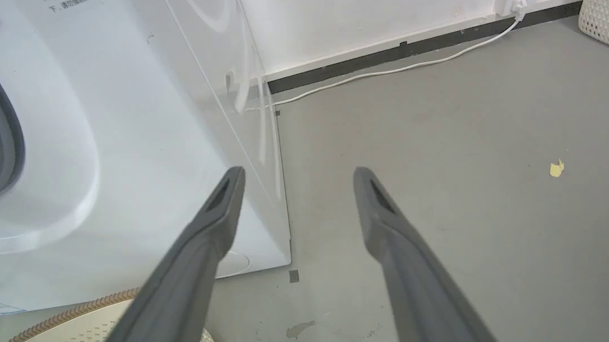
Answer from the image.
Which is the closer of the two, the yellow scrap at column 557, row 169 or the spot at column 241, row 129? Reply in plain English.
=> Looks like the spot at column 241, row 129.
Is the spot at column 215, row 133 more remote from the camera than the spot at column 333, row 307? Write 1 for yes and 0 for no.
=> 0
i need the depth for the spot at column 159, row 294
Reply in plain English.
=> It's roughly 0.060m from the lens.
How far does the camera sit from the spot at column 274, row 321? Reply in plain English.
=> The depth is 0.444m.
